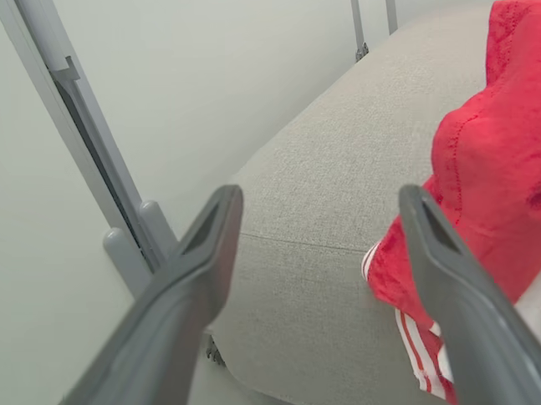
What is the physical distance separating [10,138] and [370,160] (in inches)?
18.11

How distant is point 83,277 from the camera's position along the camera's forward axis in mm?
668

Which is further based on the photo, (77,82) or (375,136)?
(77,82)

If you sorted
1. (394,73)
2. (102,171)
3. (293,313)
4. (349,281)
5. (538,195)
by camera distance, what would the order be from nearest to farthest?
1. (538,195)
2. (349,281)
3. (293,313)
4. (394,73)
5. (102,171)

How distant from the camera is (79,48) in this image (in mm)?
618

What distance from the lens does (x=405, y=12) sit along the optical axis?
1317mm

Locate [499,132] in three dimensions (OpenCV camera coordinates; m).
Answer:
(0.114, -0.035, 0.187)

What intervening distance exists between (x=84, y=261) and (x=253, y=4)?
65.8 centimetres

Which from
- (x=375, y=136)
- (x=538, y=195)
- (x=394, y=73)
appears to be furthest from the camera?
(x=394, y=73)

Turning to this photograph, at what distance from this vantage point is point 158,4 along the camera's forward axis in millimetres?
721

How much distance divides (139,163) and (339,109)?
0.369m

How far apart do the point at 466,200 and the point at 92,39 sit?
61.9 centimetres

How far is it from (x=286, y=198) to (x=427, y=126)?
0.572ft

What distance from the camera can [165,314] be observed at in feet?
0.247

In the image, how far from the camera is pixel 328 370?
1.342ft

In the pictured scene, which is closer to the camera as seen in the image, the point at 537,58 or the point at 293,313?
the point at 537,58

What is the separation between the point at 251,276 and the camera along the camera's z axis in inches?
16.33

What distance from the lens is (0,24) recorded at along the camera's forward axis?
53.2cm

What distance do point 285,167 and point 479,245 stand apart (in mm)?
302

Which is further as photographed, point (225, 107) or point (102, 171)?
point (225, 107)

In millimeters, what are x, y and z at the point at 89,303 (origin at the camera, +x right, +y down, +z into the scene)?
(-274, 153, 682)

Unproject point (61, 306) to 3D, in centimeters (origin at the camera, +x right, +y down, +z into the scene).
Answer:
(-29.7, 14.9, 64.5)

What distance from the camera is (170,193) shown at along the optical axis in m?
0.796
